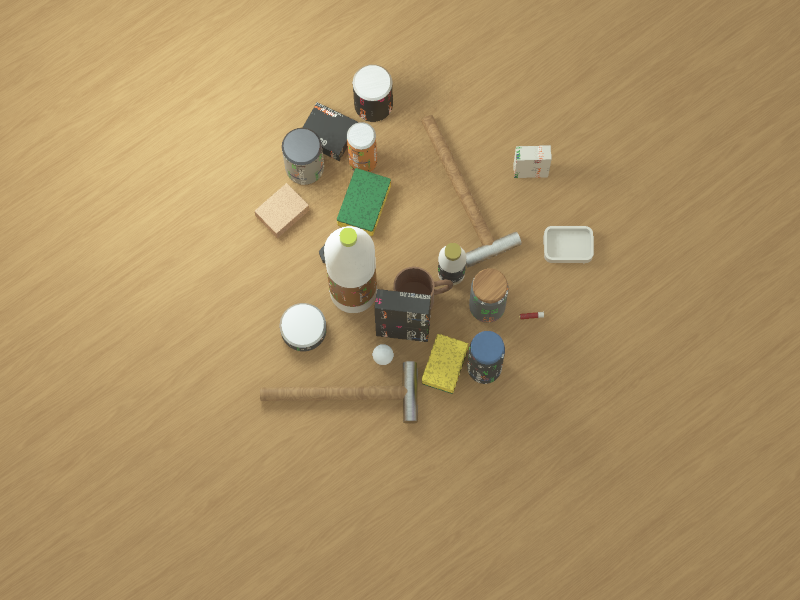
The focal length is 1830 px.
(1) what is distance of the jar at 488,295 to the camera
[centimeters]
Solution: 326 centimeters.
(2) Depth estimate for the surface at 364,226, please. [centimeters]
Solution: 341 centimeters.
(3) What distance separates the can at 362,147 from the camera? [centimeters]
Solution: 335 centimeters.
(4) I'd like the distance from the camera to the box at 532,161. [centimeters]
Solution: 339 centimeters.
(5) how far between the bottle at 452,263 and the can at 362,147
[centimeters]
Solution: 27 centimeters.
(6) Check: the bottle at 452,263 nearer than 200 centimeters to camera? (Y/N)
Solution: N.
